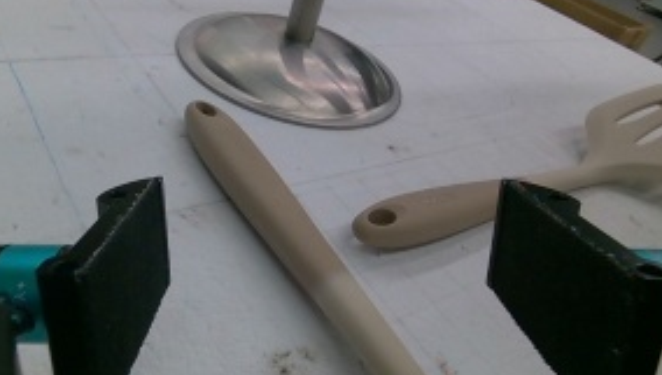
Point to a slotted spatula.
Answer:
[658,138]

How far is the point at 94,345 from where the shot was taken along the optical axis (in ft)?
0.219

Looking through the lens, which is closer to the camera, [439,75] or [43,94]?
[43,94]

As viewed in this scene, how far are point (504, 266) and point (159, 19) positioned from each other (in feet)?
0.967

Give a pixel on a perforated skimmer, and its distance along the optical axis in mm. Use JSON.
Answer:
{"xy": [301, 248], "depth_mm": 181}

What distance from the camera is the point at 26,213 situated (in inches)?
6.79

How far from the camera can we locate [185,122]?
9.19 inches

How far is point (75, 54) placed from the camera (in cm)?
26.3

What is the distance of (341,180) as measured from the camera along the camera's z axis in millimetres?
248

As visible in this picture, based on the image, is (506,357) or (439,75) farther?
(439,75)

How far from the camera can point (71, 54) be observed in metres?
0.262

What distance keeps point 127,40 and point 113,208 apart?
0.243 meters

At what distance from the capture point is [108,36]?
29.0 cm

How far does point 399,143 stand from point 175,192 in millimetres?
138

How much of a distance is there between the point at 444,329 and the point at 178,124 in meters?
0.152

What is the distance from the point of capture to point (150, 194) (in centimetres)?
9.3

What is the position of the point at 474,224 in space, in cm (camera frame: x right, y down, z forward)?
(6.6, 1.7, 24.4)

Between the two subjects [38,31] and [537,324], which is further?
[38,31]

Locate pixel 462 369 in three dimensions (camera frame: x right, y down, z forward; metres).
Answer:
(0.046, 0.064, 0.182)
